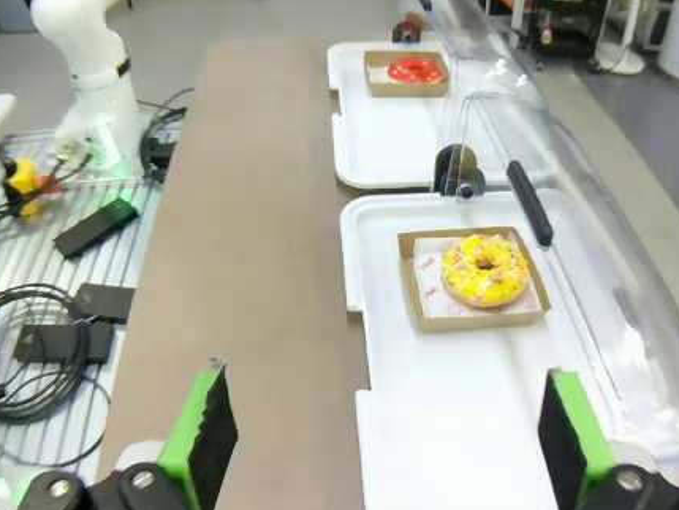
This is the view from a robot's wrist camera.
Query: Need the closer of pixel (193, 129) and pixel (459, 469) to the camera.
Result: Pixel (459, 469)
Query: Need the closer of pixel (576, 160) and pixel (195, 143) to the camera.
Result: Pixel (576, 160)
Query: Need the closer of pixel (488, 186) and pixel (11, 57) to the camera.
Result: Pixel (488, 186)
Query: Could you estimate how far pixel (475, 292) is from the camera? (in cm)
Result: 58.4 centimetres
Query: Could you work out the distance between pixel (195, 143) and pixel (193, 129)? (in cm)
Result: 4.3 centimetres
